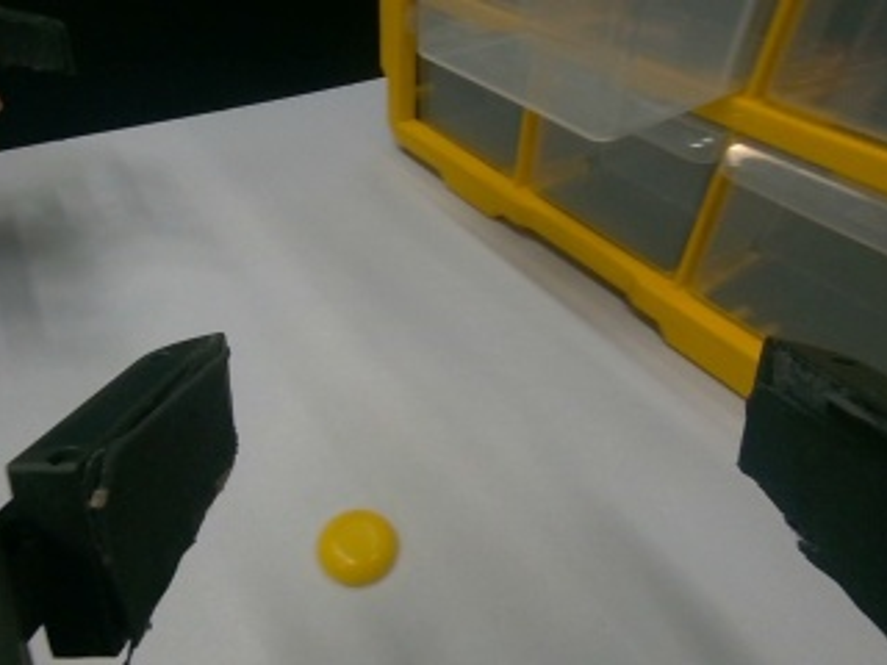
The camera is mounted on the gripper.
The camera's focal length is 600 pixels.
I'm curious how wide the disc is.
3.0 cm
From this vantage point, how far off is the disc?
21.4 cm
